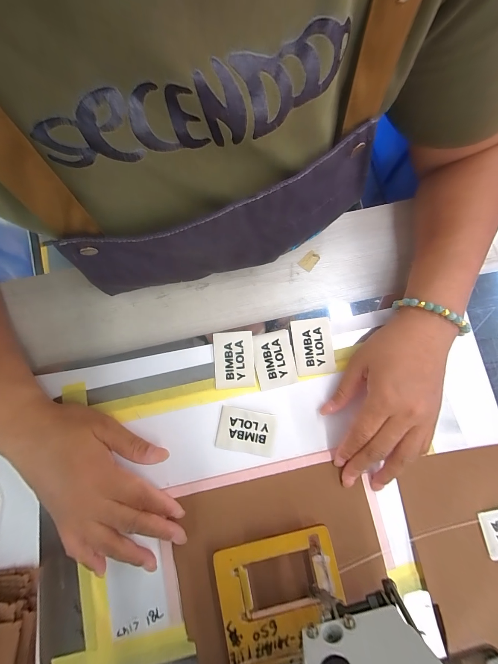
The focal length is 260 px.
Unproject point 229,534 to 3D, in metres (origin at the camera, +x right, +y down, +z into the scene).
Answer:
(-0.019, 0.194, 0.251)

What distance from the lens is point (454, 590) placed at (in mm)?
247

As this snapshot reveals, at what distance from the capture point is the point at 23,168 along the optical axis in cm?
15.3

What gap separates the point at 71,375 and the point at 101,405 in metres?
0.044

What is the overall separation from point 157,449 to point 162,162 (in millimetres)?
230

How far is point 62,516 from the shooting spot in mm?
217

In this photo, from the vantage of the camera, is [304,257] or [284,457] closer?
[284,457]

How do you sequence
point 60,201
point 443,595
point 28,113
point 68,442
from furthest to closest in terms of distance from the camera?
point 443,595 > point 68,442 > point 60,201 > point 28,113

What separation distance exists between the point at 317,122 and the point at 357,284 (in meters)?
0.183

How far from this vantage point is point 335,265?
31.6 cm

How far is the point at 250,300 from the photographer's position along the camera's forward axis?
0.307 meters

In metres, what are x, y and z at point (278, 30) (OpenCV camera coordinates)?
(0.015, -0.155, 0.135)

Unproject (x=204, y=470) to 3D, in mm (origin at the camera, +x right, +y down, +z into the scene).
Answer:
(-44, 137, 259)

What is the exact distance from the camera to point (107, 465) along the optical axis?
0.223 metres

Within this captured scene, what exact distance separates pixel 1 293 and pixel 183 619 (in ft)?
1.255

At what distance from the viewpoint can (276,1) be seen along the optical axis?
12.7cm

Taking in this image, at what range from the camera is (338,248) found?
0.320 metres

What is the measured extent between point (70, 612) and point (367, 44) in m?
0.494

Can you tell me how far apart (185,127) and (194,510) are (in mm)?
313

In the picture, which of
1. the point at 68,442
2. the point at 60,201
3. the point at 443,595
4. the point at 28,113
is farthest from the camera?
the point at 443,595

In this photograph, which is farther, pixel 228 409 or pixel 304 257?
pixel 304 257

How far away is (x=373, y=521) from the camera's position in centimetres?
25.4
